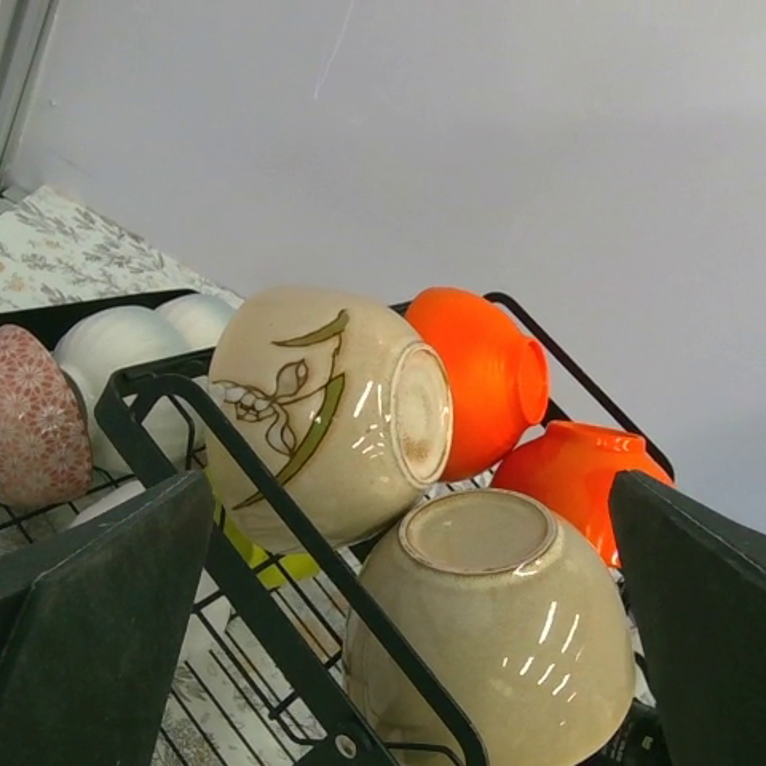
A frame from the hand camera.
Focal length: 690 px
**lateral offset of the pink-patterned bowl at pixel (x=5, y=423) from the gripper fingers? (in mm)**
226 mm to the left

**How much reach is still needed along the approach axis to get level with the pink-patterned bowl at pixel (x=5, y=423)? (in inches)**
5.6 in

